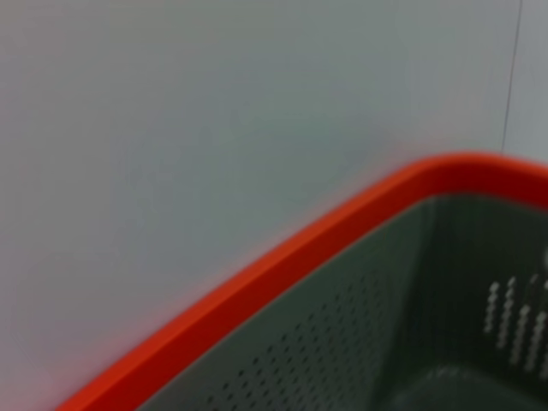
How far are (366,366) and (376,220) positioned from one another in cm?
11.7

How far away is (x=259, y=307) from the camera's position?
260 millimetres

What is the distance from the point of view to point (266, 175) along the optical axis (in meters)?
0.24

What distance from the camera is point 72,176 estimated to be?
183 millimetres

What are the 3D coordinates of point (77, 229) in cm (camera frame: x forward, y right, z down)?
(19.2, -7.0, 0.7)

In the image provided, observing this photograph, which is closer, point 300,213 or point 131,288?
point 131,288

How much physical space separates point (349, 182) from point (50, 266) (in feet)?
0.51

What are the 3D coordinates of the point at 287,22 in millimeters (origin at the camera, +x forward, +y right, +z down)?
(212, 8, -76)

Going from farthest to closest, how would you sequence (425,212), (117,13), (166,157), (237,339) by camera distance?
(425,212)
(237,339)
(166,157)
(117,13)

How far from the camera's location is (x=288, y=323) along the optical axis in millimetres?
279

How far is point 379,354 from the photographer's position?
35.8cm

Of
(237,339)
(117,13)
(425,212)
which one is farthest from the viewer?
(425,212)

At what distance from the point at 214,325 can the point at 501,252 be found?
18.4cm

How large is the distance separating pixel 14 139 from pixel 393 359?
0.30 metres

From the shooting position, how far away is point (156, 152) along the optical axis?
0.654 feet

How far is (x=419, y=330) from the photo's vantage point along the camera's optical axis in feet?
1.23

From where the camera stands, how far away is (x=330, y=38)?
0.753 ft

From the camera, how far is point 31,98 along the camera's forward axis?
0.543 ft

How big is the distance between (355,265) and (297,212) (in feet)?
0.18

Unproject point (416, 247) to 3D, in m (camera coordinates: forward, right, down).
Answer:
(0.326, 0.092, 0.024)

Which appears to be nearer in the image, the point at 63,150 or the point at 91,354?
the point at 63,150

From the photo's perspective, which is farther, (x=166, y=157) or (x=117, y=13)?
(x=166, y=157)

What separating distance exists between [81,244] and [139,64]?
69mm
